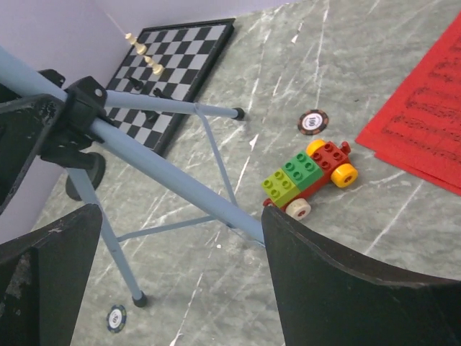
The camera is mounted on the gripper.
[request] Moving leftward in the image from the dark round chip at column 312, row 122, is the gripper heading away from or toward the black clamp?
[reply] toward
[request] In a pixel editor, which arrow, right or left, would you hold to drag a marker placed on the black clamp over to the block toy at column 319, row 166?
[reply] right
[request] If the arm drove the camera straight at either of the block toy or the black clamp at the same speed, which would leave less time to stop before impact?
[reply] the black clamp
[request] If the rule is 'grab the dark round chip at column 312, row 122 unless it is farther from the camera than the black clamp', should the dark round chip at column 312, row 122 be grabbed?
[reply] no
